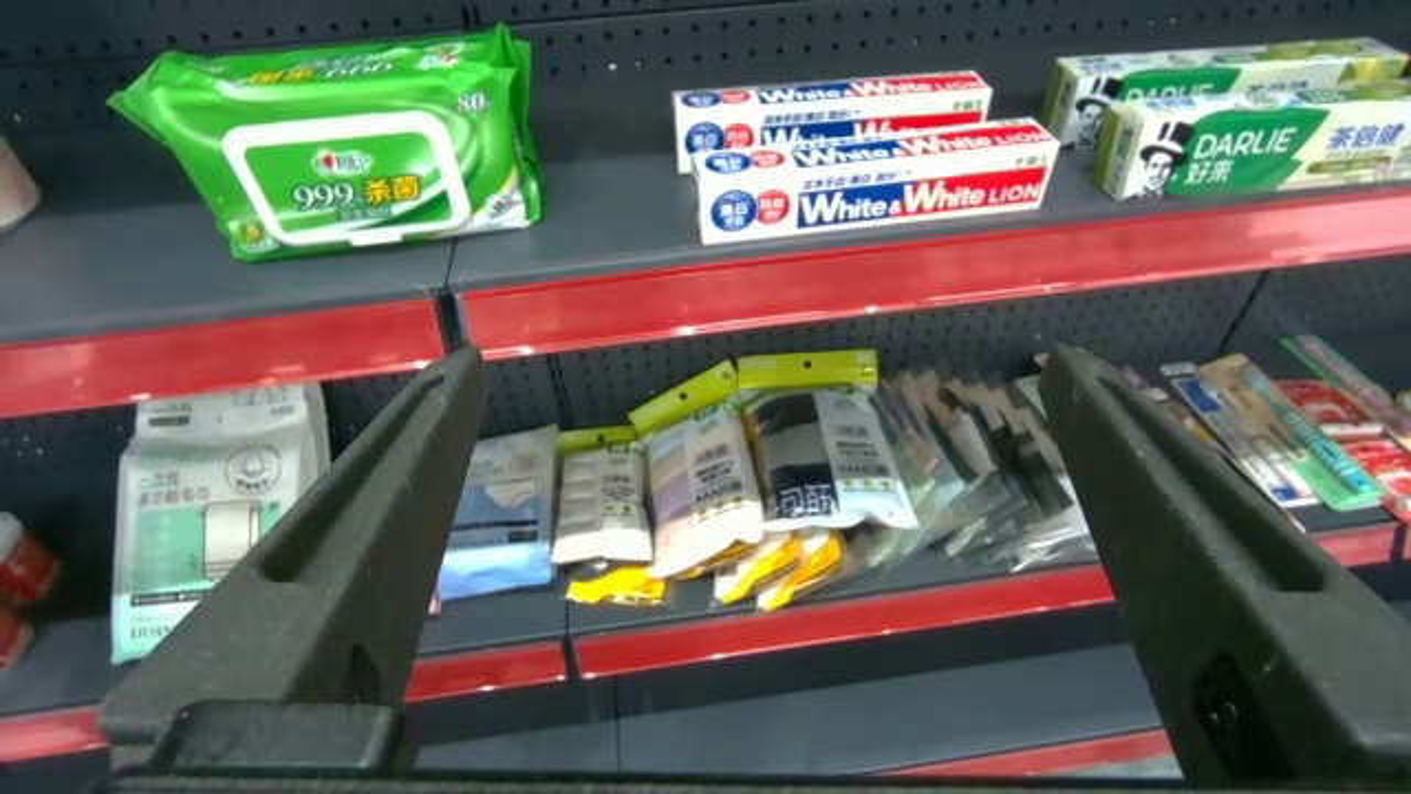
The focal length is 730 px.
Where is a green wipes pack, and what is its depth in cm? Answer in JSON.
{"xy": [356, 144], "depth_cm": 39.1}
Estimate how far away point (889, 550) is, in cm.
68.3
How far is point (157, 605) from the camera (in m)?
0.70
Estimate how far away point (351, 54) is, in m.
0.41
